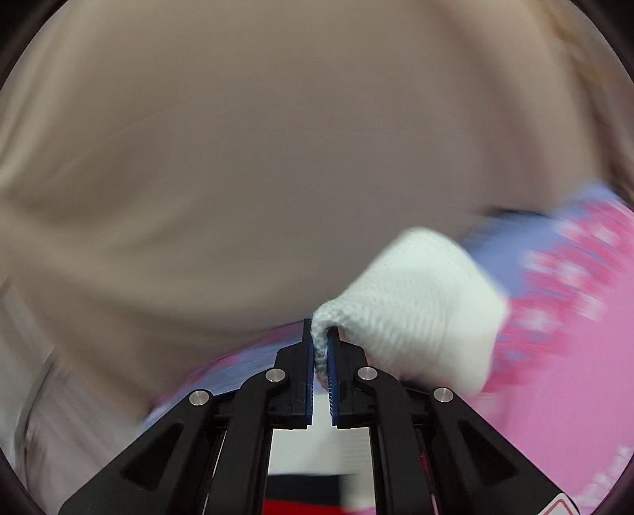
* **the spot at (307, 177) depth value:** 29.5 cm
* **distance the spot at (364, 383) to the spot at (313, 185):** 27.4 cm
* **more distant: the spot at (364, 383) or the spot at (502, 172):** the spot at (502, 172)
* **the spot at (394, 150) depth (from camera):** 30.0 cm
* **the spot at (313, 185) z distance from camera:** 30.3 cm
